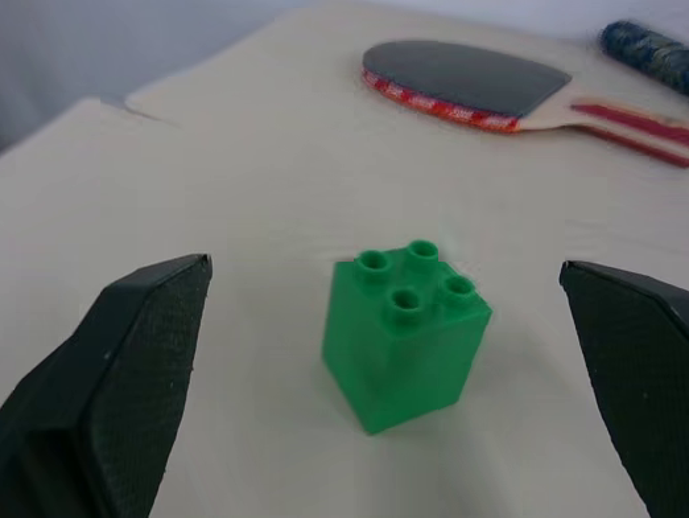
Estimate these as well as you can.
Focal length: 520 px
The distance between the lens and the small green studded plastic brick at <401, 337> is 12.1 cm.
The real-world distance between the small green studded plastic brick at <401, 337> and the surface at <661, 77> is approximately 51.7 cm.
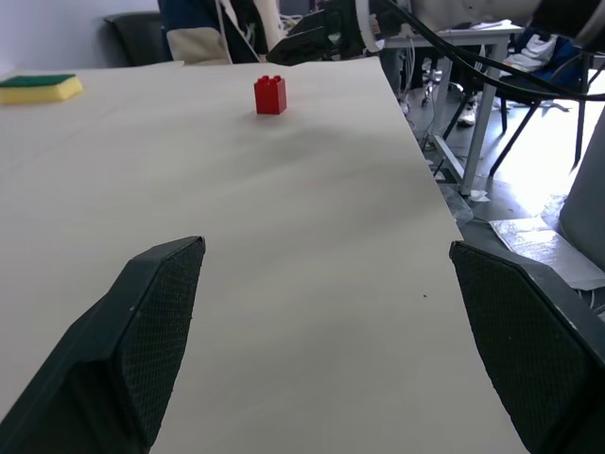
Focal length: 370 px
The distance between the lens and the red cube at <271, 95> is 46.1 cm.
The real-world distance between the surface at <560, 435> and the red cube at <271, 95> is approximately 45.4 cm.
